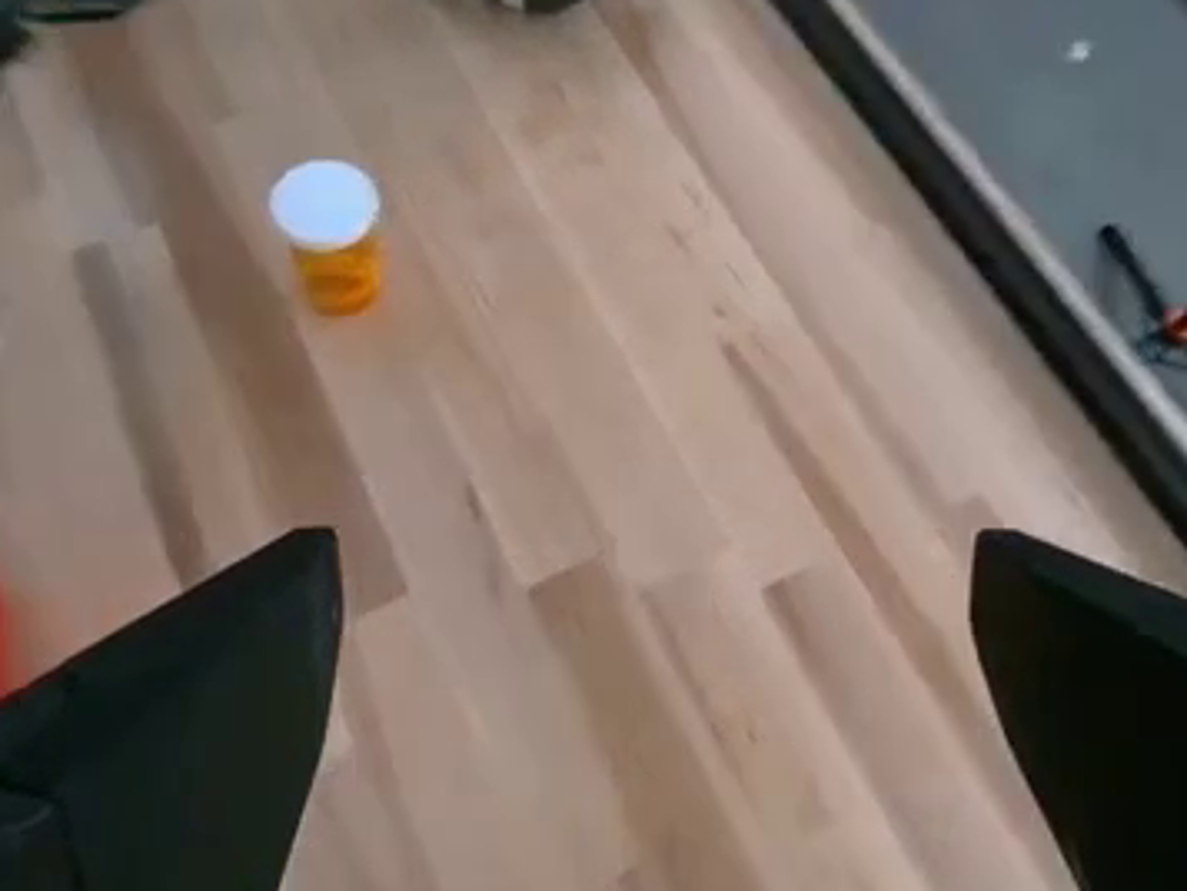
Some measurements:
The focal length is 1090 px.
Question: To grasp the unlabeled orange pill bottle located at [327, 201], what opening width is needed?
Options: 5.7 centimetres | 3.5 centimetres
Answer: 3.5 centimetres

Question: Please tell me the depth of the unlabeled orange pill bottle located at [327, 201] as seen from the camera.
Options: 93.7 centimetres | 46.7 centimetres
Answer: 46.7 centimetres

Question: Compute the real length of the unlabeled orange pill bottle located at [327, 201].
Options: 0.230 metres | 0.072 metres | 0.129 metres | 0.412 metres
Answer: 0.072 metres

